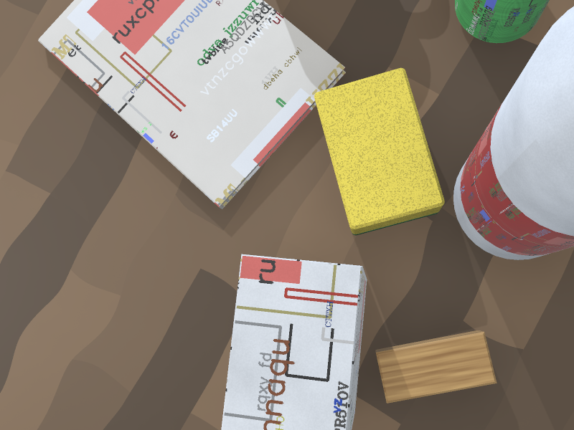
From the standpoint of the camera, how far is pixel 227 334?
47.9 centimetres

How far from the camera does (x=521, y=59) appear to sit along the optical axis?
477mm

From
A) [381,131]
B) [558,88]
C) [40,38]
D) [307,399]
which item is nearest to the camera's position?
[558,88]

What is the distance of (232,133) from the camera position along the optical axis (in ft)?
1.60

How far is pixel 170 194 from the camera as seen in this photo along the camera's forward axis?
1.639ft

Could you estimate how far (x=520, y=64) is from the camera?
0.48 metres

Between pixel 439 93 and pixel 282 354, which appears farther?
pixel 439 93

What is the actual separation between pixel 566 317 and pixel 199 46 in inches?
13.16

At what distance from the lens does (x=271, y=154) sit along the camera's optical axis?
1.614 ft

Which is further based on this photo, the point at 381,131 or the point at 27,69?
the point at 27,69

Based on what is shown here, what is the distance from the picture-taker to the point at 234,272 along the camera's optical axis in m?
0.48

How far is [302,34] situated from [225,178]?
0.407 ft

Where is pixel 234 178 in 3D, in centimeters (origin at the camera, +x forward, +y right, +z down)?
(48.2, -3.9, -2.7)

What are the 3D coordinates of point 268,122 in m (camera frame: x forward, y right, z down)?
(0.485, -0.014, -0.069)

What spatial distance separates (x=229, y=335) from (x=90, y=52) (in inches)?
9.77

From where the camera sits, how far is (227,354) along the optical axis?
0.48 metres

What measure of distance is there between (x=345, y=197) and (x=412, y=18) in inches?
6.22

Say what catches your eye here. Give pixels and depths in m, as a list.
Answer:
- box (295, 345): 0.310 m
- block (435, 366): 0.426 m
- sponge (379, 152): 0.441 m
- book (197, 79): 0.497 m
